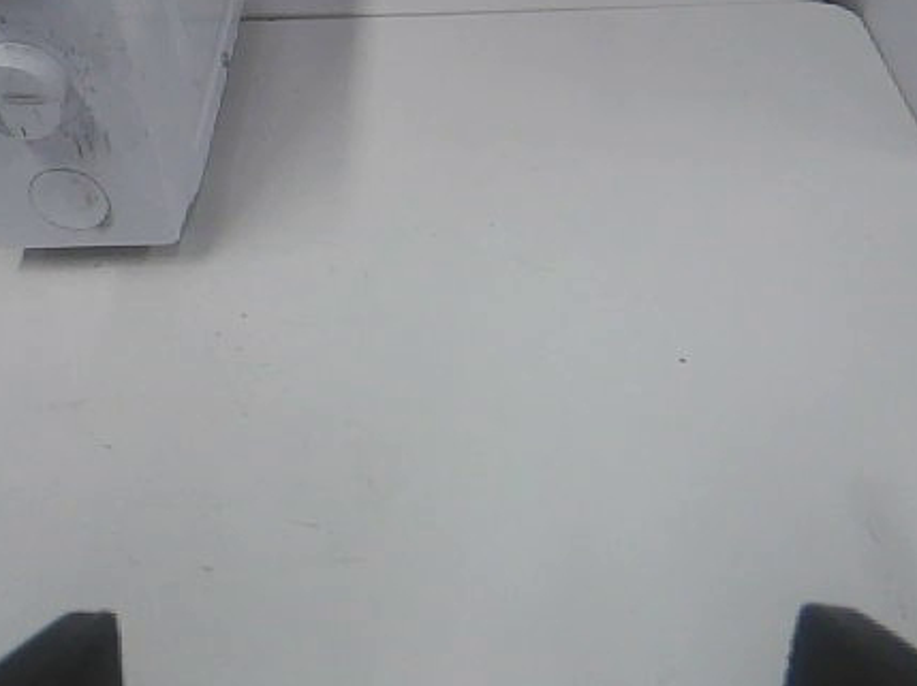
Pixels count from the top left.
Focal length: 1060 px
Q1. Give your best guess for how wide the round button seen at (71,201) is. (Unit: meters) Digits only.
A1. 0.036

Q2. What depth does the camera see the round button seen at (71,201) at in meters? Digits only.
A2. 0.505

